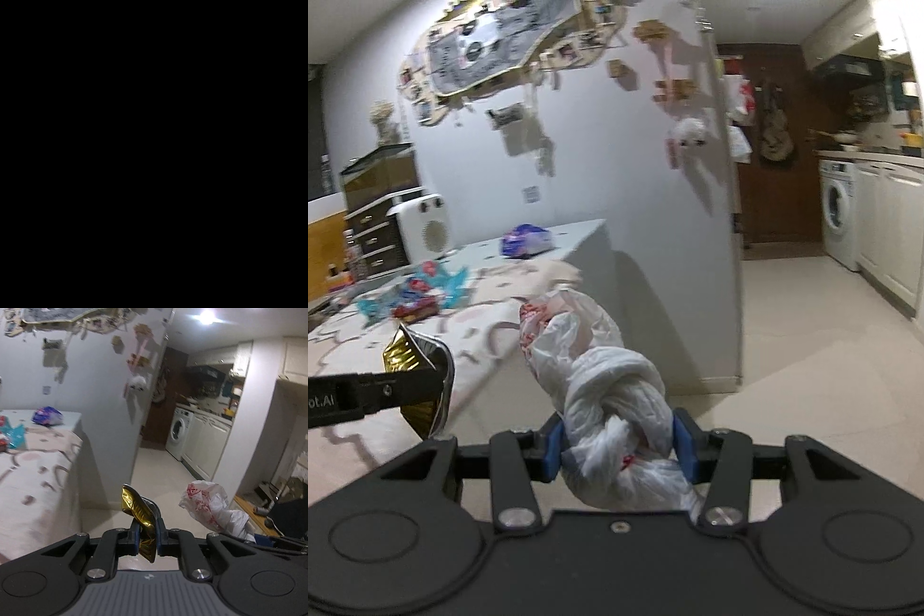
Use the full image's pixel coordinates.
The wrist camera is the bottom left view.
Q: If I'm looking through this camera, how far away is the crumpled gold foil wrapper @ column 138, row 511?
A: About 5.1 in.
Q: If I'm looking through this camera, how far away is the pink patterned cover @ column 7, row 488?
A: About 8.9 in.
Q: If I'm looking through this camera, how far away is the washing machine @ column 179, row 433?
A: About 114.6 in.
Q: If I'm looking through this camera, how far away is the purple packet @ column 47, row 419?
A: About 23.7 in.
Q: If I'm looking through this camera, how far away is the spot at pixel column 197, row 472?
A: About 93.7 in.
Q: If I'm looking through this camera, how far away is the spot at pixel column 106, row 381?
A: About 39.3 in.
